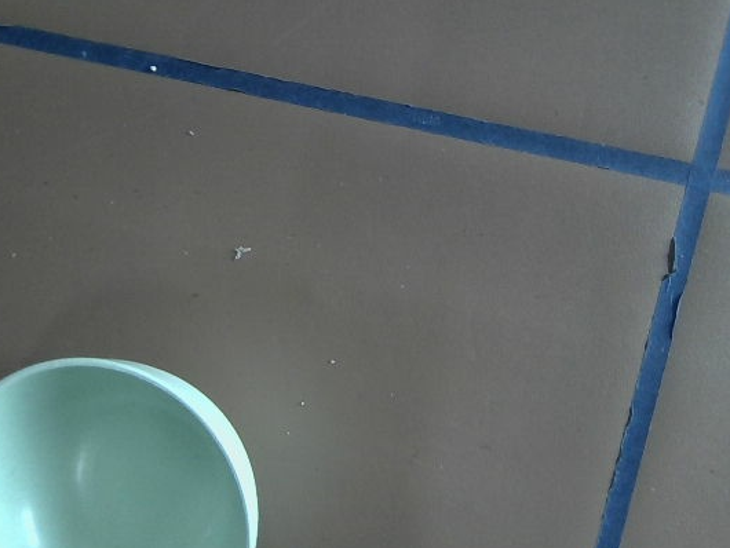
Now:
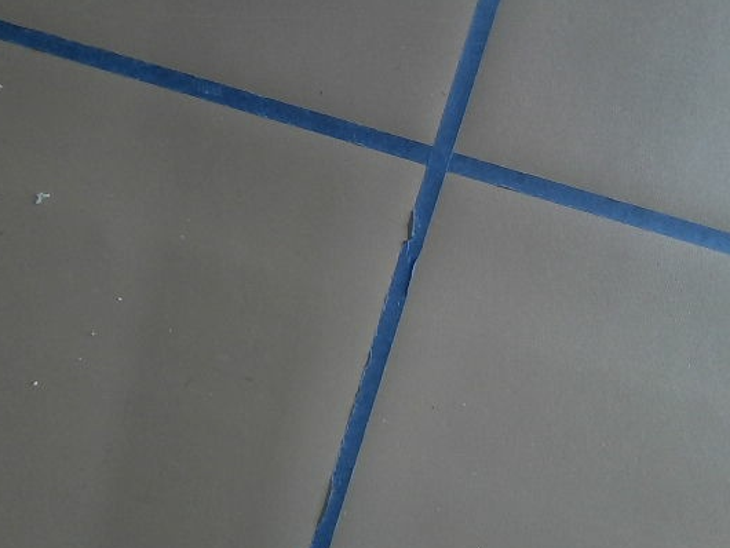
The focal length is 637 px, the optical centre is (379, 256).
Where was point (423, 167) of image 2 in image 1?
[682, 188]
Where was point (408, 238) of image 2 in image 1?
[669, 272]
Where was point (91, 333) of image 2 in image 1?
[301, 404]
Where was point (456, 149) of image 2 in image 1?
[721, 164]
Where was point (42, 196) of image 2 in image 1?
[241, 250]
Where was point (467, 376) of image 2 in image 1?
out of view
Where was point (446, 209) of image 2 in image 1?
[713, 235]
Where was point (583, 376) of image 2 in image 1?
out of view
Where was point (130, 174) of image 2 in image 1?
[340, 220]
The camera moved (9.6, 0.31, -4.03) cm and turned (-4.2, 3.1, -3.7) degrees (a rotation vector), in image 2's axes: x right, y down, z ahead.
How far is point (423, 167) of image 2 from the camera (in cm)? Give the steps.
Same point in image 1: (682, 188)
Lens distortion: small
Without the rotation = (682, 188) rotated by (4.2, -3.1, 3.7) degrees = (649, 161)
Disparity in x = 649 - 423 = 226 px
Pixels from centre = 649 - 379 = 270 px
Depth = (focal length * move right - pixels from centre * move ahead) / disparity = (637 * 9.6 - 270 * (-4.03)) / 226 = (6115.2 - (-1088.1)) / 226 = 7203.3 / 226 = 31.9 cm
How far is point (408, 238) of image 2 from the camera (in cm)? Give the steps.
Same point in image 1: (669, 272)
Lens distortion: small
Without the rotation = (669, 272) rotated by (4.2, -3.1, 3.7) degrees = (628, 243)
Disparity in x = 628 - 408 = 220 px
Pixels from centre = 628 - 379 = 249 px
Depth = (focal length * move right - pixels from centre * move ahead) / disparity = (637 * 9.6 - 249 * (-4.03)) / 220 = (6115.2 - (-1003.47)) / 220 = 7118.67 / 220 = 32.4 cm
